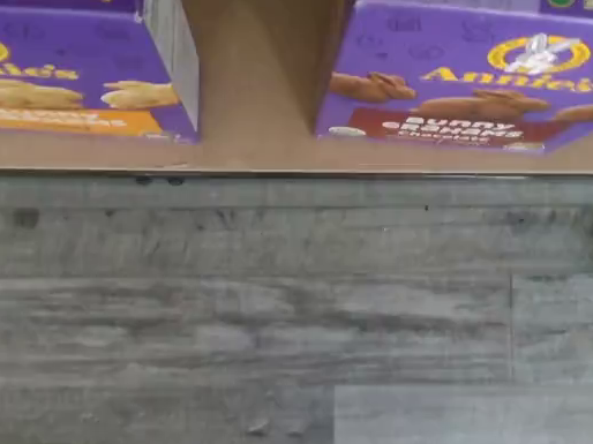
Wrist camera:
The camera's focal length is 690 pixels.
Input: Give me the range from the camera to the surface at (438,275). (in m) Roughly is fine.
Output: 0.49
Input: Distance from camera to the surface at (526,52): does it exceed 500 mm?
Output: no
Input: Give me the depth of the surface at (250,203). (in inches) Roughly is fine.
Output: 19
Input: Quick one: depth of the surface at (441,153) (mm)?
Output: 421
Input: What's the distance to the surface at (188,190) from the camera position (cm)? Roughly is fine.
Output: 48
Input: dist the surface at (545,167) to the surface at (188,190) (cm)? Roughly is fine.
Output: 23
